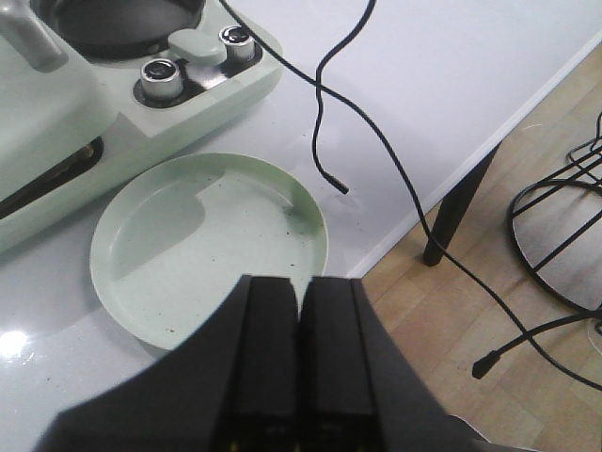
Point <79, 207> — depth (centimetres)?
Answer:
37.4
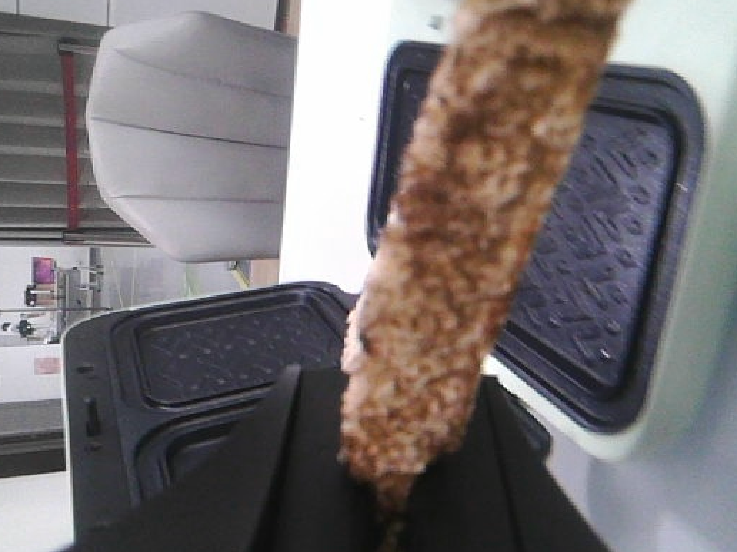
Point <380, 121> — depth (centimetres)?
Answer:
45.6
